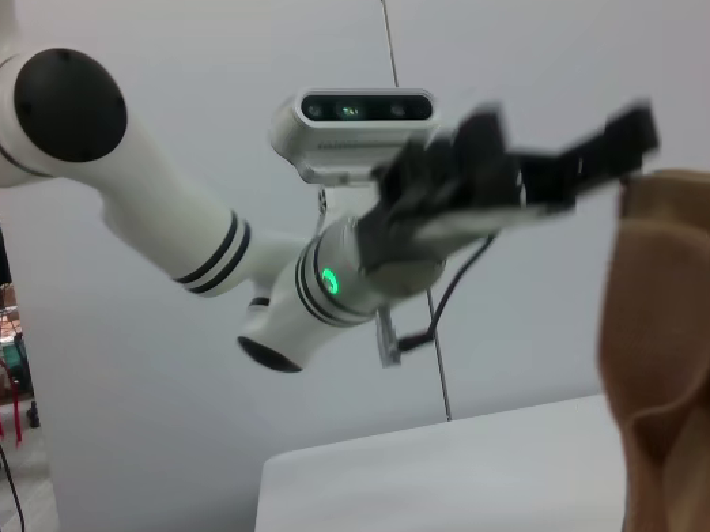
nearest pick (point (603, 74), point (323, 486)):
Point (323, 486)
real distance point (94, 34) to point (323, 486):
49.1 cm
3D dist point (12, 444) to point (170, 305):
277.5 cm
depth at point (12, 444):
327.2 cm
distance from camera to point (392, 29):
84.1 cm
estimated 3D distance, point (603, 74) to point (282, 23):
33.2 cm
